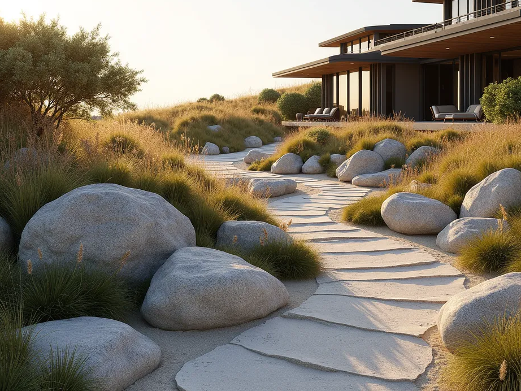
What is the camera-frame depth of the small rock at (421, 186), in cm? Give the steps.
Opposite edges: (410, 182), (430, 188)
Real span across the view ~ 34.1 cm
Span in pixels = sqrt((430 - 410)**2 + (188 - 182)**2) = 21 px
Focal length ~ 510 px
Depth = focal length * real span / span in pixels = 510 * 34.1 / 21 = 828.1 cm
